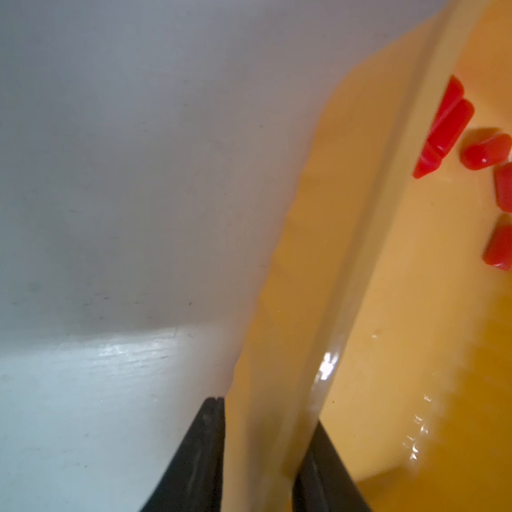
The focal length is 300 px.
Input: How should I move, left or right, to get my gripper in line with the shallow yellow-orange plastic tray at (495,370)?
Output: Right.
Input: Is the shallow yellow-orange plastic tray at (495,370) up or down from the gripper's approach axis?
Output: Down.
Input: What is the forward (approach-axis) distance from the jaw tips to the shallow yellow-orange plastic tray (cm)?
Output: 5.4 centimeters.
